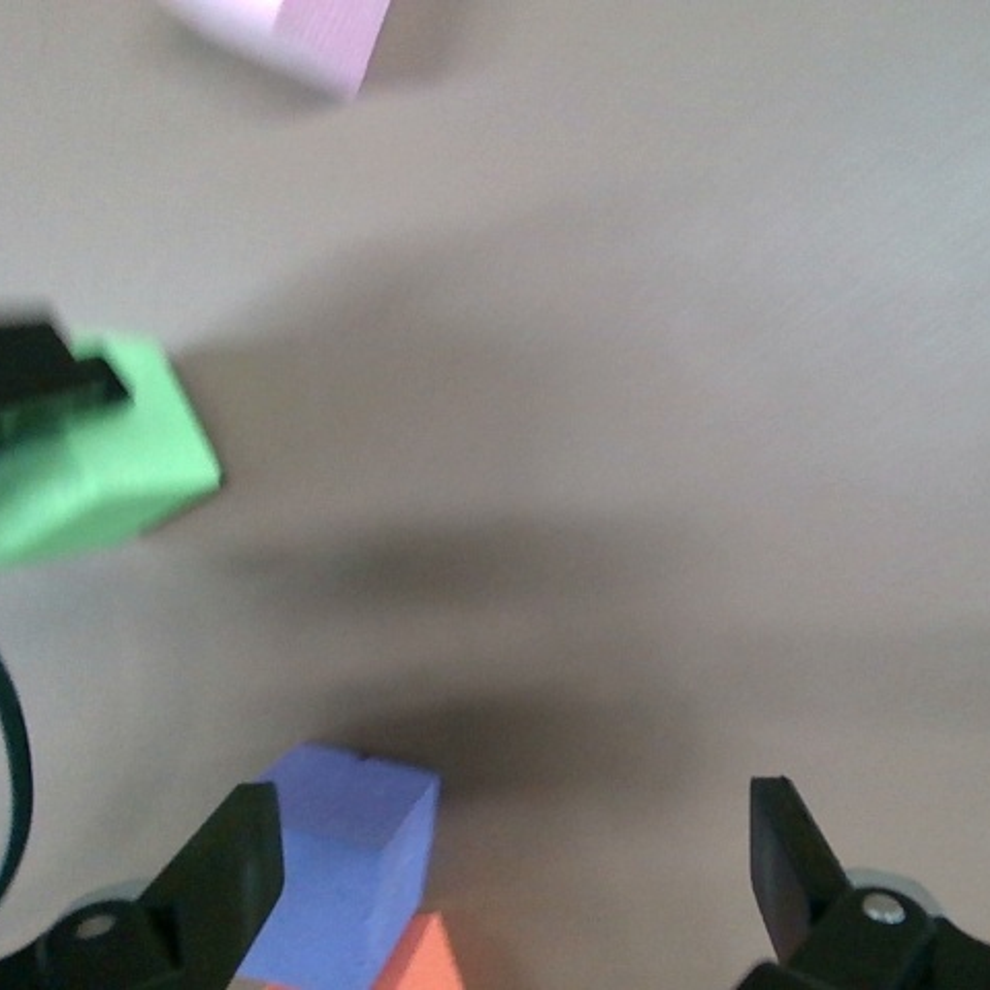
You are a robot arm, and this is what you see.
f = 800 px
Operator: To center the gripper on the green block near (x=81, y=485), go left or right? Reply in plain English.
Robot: Aligning the TCP with the green block near (x=81, y=485) requires a shift to the left.
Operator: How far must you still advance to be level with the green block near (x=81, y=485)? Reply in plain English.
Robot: The along-axis distance from the fingertips to the green block near (x=81, y=485) works out to 8 centimetres.
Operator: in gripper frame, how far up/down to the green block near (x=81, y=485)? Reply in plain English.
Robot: The up/down offset of the green block near (x=81, y=485) from the tool axis, in the tool frame, is 5 centimetres up.
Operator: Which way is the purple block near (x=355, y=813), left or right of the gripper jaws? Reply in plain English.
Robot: To grasp the purple block near (x=355, y=813), the jaws have to slide left.
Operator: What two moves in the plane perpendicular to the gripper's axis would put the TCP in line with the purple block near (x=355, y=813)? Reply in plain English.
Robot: In the gripper's own frame, pointing the fingers straight at the purple block near (x=355, y=813) calls for a shift of 6 centimetres to the left and 6 centimetres down.
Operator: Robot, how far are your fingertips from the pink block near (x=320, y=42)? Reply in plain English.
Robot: Distance from the claw tips to the pink block near (x=320, y=42) is estimated at 24 centimetres.
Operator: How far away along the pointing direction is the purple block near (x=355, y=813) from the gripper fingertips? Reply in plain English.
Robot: Only counting the approach direction, the purple block near (x=355, y=813) is forward of the fingertip plane by 10 centimetres.
